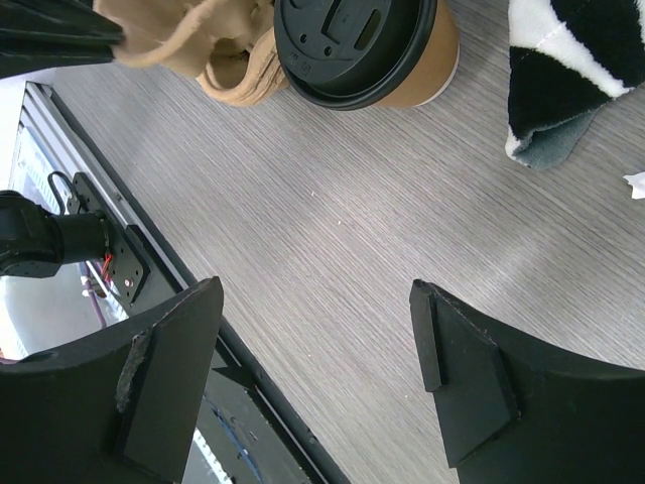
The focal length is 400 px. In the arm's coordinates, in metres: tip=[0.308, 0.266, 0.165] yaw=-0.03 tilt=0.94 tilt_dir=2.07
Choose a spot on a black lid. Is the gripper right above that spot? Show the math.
Black lid: pixel (346, 50)
Spot straight below the gripper: (443, 250)
Error right in the image ~ -0.014 m
Error up in the image ~ 0.103 m
Image right, in the arm's axes = (cos(yaw), sin(yaw)) = (cos(-0.03), sin(-0.03)) = (1.000, -0.030)
Image up, in the arm's axes = (-sin(yaw), cos(yaw)) = (0.030, 1.000)
Move = error right * image right + error up * image up = -0.014 * (1.000, -0.030) + 0.103 * (0.030, 1.000) = (-0.011, 0.103) m
New position = tip + move = (0.308, 0.266) + (-0.011, 0.103) = (0.297, 0.369) m
Distance to move = sqrt((-0.011)**2 + 0.103**2) = 0.104 m
Lined up (within 0.02 m)? 0.104 >= 0.02, so no
